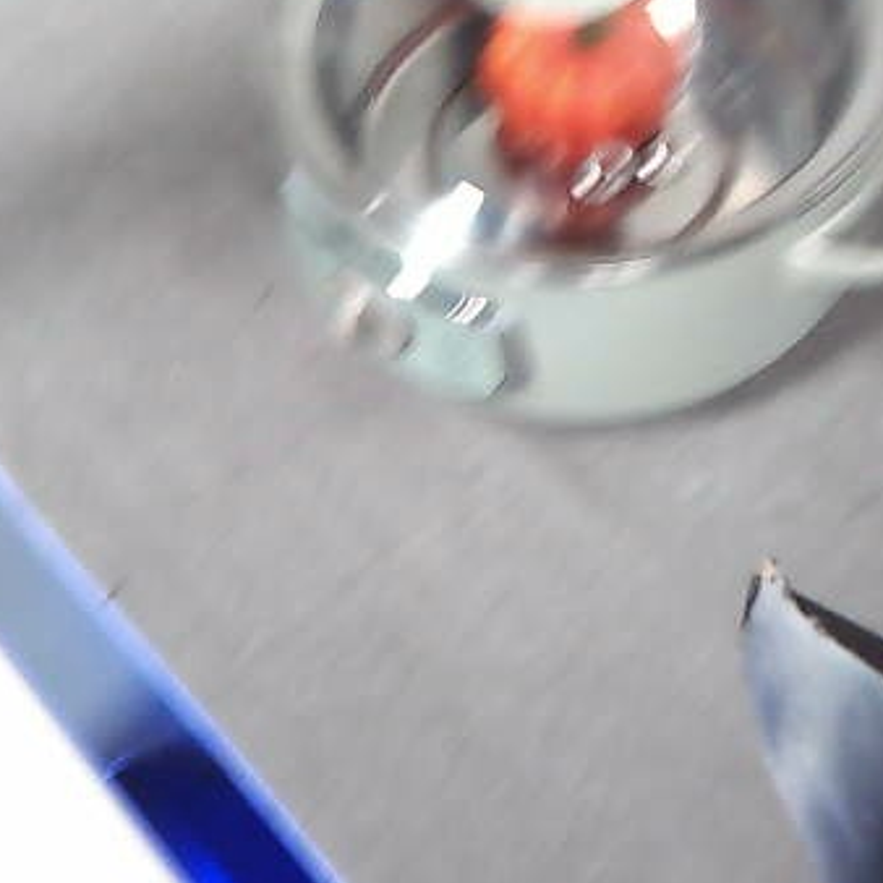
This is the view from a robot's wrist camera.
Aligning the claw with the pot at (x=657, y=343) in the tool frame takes 11.6 centimetres to the right and 7.0 centimetres down.
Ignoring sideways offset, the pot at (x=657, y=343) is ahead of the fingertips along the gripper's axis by 28.5 centimetres.
